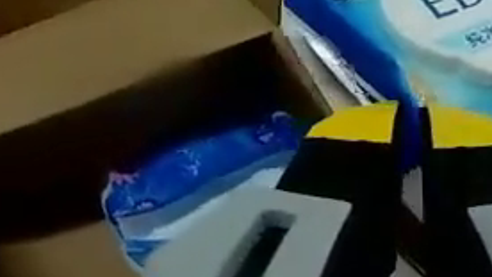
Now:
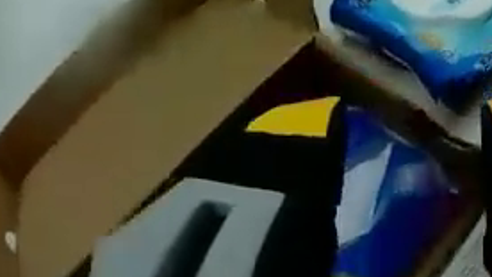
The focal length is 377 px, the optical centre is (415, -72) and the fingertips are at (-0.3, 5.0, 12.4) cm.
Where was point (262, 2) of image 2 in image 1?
out of view
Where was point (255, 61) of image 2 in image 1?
[208, 34]
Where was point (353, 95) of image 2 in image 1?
[292, 100]
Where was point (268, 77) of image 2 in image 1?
[215, 51]
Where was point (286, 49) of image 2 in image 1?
[240, 33]
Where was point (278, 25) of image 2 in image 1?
[246, 12]
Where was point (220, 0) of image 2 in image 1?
out of view
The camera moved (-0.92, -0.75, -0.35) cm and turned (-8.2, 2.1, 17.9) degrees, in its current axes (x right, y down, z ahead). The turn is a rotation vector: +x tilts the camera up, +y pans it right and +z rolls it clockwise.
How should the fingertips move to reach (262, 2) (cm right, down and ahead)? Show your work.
Same point in image 1: out of view, so can't triangulate
Depth by eye ≈ 22.1 cm
Right of the camera ≈ -9.6 cm
Down from the camera ≈ 4.6 cm
Offset = (right, down, depth) - fingertips = (-9.6, 4.6, 22.1) - (-0.3, 5.0, 12.4) = (-9.3, -0.4, 9.7) cm
Between the fingers? no
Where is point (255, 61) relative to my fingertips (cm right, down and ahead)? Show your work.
Same point in image 1: (208, 34)
Lens distortion: too large to triangulate
Depth by eye ≈ 16.8 cm
Right of the camera ≈ -8.0 cm
Down from the camera ≈ 6.6 cm
Offset = (right, down, depth) - fingertips = (-8.0, 6.6, 16.8) - (-0.3, 5.0, 12.4) = (-7.7, 1.6, 4.4) cm
Between the fingers? no
